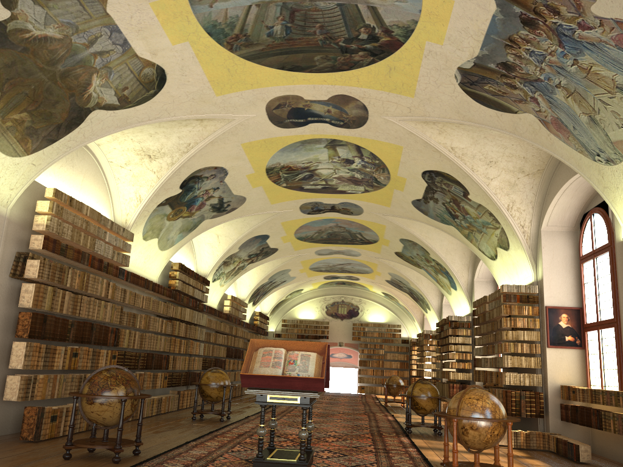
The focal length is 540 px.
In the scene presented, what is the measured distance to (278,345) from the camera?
28.0 feet

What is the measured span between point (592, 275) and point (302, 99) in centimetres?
787

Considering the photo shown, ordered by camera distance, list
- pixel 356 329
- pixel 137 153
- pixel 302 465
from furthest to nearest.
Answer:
pixel 356 329 → pixel 137 153 → pixel 302 465

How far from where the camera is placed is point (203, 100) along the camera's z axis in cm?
1172

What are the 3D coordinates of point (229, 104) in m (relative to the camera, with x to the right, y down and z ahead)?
(-1.84, -3.14, 12.15)

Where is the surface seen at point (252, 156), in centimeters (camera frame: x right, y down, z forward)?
(-164, -245, 1507)

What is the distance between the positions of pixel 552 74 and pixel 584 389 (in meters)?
6.65

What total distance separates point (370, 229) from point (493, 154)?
33.2ft

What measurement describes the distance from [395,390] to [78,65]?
794 inches

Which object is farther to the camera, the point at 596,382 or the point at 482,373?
the point at 482,373

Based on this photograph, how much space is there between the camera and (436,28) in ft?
29.4

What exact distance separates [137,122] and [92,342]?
510cm

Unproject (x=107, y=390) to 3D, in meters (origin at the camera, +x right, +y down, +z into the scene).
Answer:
(-3.18, 2.29, 8.42)

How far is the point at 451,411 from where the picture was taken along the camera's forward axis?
8193 millimetres

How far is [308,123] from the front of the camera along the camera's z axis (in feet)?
44.1

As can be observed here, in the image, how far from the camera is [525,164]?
12.8m

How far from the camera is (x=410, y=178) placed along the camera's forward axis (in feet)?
51.4

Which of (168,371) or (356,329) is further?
(356,329)

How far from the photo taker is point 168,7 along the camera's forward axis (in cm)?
881

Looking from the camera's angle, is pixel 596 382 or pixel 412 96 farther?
pixel 596 382

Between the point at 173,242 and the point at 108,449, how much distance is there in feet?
32.6

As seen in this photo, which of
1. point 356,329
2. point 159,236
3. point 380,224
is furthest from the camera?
point 356,329

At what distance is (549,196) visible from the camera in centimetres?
1305
